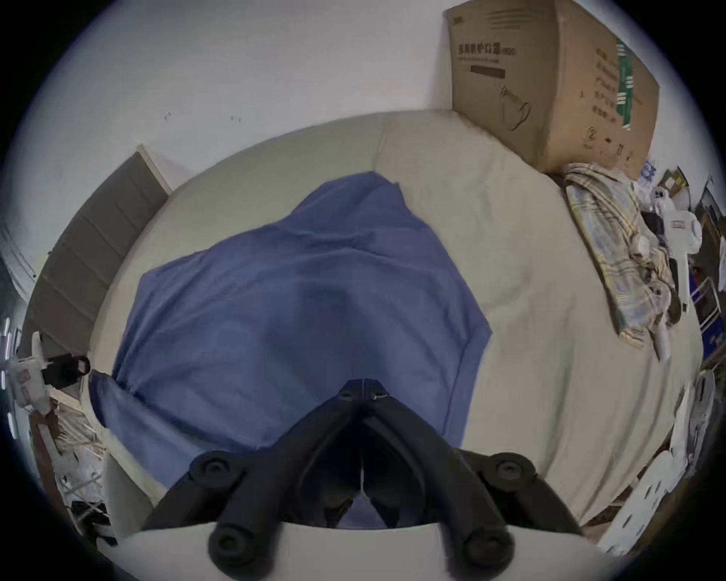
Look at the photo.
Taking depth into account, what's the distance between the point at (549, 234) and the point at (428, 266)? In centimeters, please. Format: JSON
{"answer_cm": 21.1}
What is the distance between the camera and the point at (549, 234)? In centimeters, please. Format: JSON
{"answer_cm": 23.0}
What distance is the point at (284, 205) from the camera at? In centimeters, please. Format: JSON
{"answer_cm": 35.5}
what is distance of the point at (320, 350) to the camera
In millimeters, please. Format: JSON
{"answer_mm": 190}
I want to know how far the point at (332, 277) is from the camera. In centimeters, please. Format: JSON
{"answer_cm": 22.4}
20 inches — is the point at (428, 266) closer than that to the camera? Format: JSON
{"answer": true}
